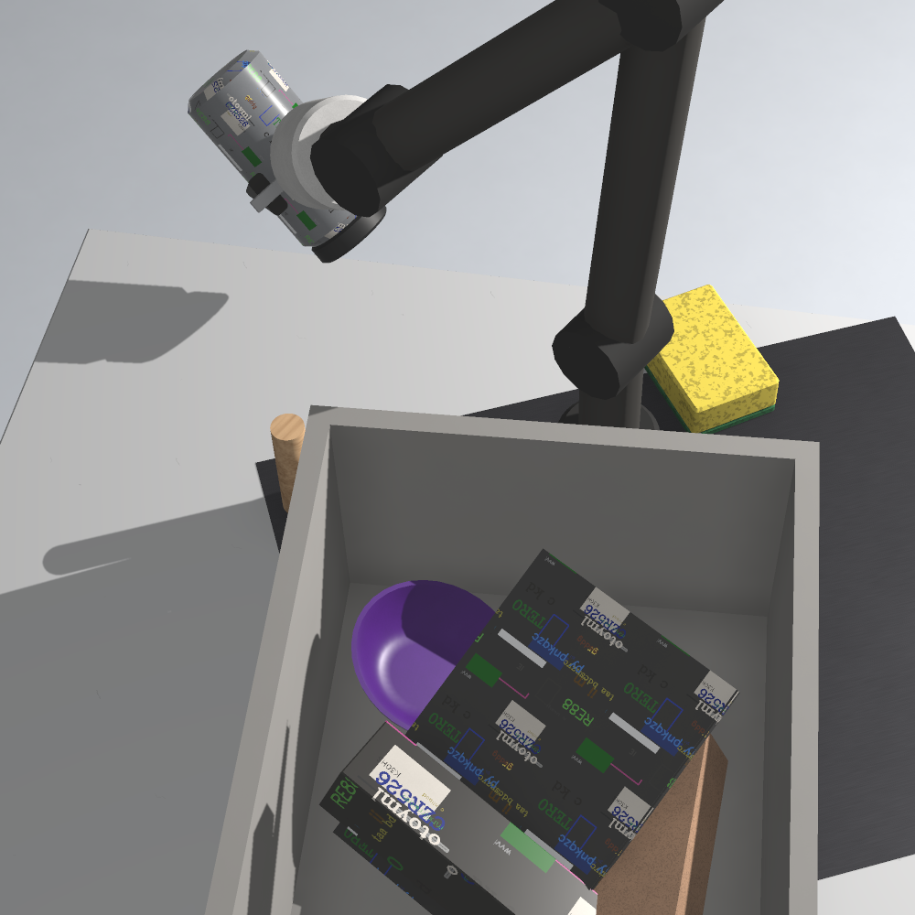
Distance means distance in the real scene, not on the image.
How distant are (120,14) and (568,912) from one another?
1.953 metres

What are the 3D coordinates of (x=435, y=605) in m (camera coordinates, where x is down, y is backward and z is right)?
(0.089, -1.176, -0.013)

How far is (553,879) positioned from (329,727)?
253mm

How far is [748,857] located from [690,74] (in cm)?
46.0

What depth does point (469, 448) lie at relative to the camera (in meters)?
1.157

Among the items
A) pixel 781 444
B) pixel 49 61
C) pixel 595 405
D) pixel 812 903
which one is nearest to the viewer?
pixel 812 903

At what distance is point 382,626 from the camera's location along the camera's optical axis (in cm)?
116.2

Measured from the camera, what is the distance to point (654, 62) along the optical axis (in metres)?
1.019

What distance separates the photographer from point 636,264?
1152 mm

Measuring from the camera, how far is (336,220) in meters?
1.349

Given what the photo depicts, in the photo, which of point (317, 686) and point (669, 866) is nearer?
point (669, 866)

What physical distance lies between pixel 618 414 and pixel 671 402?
10.7 centimetres

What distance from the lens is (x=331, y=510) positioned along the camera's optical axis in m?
1.186

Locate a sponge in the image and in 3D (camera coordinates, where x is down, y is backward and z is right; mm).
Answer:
[711,366], at (-63, -1352, 176)

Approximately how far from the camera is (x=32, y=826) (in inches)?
46.77

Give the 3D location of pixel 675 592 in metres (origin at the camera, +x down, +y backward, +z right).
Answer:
(0.086, -1.251, 0.140)

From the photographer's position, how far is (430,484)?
3.903ft

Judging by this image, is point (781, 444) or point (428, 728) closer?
point (428, 728)
